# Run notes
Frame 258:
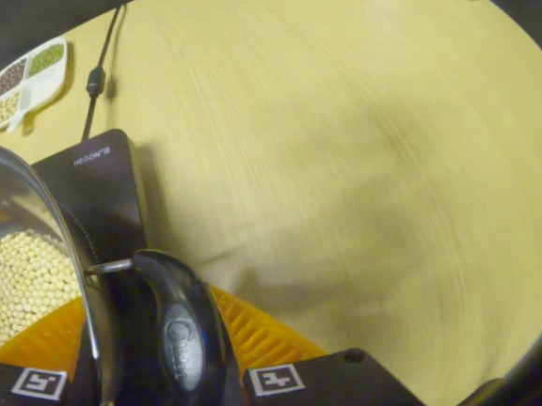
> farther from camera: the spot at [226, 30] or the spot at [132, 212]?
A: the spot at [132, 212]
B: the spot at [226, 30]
B
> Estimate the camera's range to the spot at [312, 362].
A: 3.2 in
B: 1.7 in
A
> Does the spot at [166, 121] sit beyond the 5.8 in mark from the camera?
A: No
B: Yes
B
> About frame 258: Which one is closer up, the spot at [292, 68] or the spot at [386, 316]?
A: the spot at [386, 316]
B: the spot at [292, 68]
A
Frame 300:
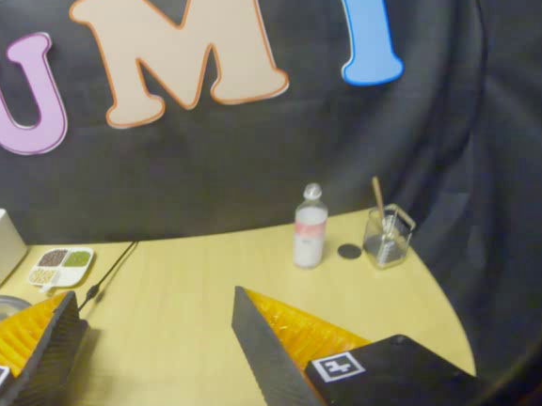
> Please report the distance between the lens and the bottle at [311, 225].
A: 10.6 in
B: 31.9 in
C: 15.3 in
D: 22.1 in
D
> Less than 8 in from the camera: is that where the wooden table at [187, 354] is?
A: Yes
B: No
B
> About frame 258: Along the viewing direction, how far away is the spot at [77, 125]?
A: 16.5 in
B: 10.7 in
B
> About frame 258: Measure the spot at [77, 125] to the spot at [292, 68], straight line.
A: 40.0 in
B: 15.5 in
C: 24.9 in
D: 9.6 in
D
